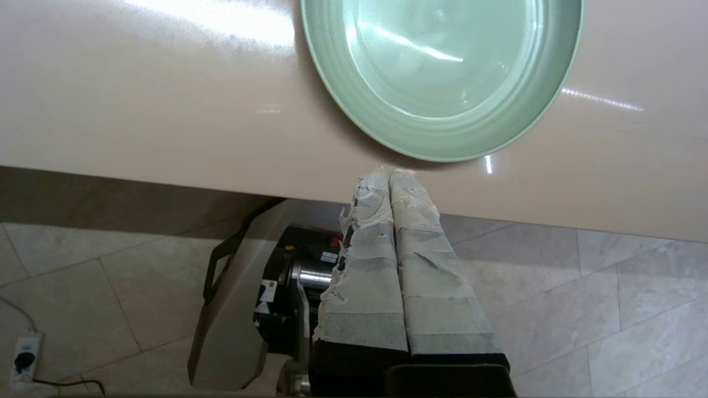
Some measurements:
1. is the plate near (442, 69) nearer to camera compared to the tiled floor near (591, 313)
[a] Yes [b] No
a
2. please estimate depth for the spot at (296, 283)
[a] 107.5 inches [b] 38.4 inches [c] 64.3 inches
b
3. Which has the larger depth value, the spot at (694, 124) or the spot at (174, 34)?
[a] the spot at (694, 124) [b] the spot at (174, 34)
a
4. Compared with the spot at (206, 15), is the spot at (508, 282) farther from the camera?
[a] No [b] Yes
b
5. What's the distance to the spot at (215, 74) from the camera position?
[a] 5.3 inches [b] 1.7 inches [c] 3.0 inches [d] 9.4 inches
d
6. Checking: how far is the spot at (46, 373) from my camera right now?
[a] 70.5 inches [b] 43.3 inches
b
7. From the tiled floor near (591, 313), how far is the plate near (442, 69)?
[a] 170.2 inches [b] 104.5 inches [c] 39.5 inches [d] 64.2 inches
d
